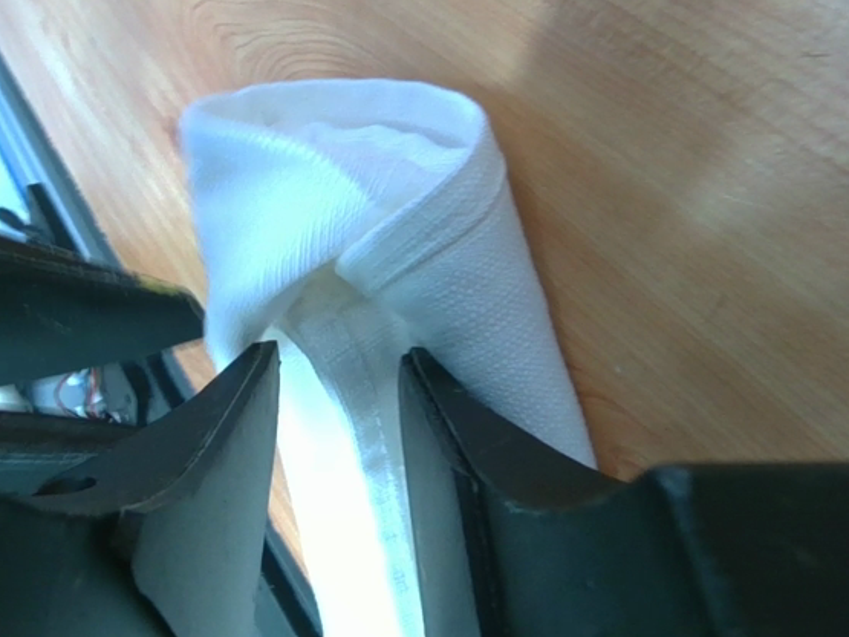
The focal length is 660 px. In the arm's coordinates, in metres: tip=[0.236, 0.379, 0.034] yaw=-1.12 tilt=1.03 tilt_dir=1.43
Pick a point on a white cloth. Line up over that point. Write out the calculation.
White cloth: at (361, 233)
Where the gripper would land: (339, 356)
Offset right in the image ~ 0.017 m
Offset up in the image ~ 0.034 m
Image right, in the arm's axes = (cos(yaw), sin(yaw)) = (cos(-1.12), sin(-1.12)) = (0.436, -0.900)
Image up, in the arm's axes = (-sin(yaw), cos(yaw)) = (0.900, 0.436)
Move = offset right * image right + offset up * image up = 0.017 * (0.436, -0.900) + 0.034 * (0.900, 0.436) = (0.038, 0.000) m
Goal = tip + move = (0.236, 0.379) + (0.038, 0.000) = (0.274, 0.379) m
Distance to move = sqrt(0.038**2 + 0.000**2) = 0.038 m
Lined up before moving (within 0.02 m)? 0.038 >= 0.02, so no
